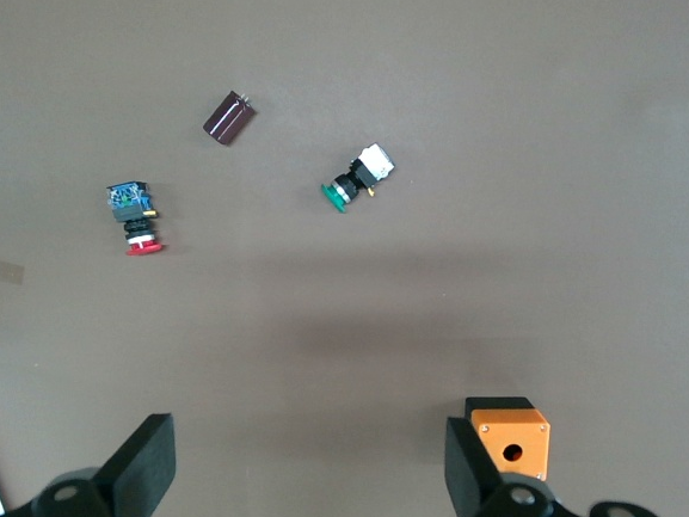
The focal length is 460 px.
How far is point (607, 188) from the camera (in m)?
0.512
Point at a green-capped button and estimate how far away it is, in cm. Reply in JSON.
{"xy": [357, 177], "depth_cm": 49.3}
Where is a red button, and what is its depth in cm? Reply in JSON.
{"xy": [139, 221], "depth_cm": 50.8}
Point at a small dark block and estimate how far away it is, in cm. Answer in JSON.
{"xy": [231, 116], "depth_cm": 48.6}
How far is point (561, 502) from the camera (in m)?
0.581
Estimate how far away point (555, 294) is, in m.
0.534
